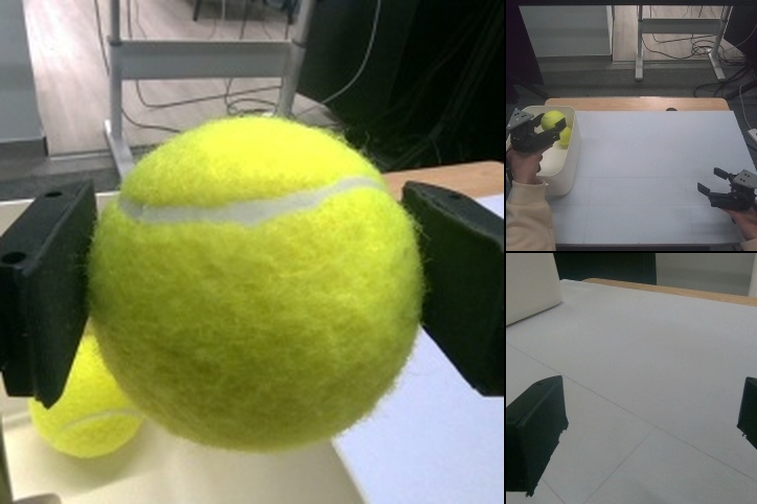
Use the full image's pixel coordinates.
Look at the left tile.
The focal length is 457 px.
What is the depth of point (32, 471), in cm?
25.1
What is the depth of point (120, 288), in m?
0.066
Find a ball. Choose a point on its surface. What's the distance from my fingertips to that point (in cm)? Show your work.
Where the fingertips would meet: at (238, 231), depth ≈ 10.8 cm
Ball: at (256, 284), depth ≈ 5.8 cm
Forward = object depth − fingertip depth = 5.8 − 10.8 = -5.0 cm
Right of the fingertips ≈ 0.0 cm
Down from the fingertips ≈ 0.9 cm
Total distance = √(forward² + right² + down²) = √((-5.0)² + 0.0² + 0.9²) = 5.1 cm
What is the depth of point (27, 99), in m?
1.519
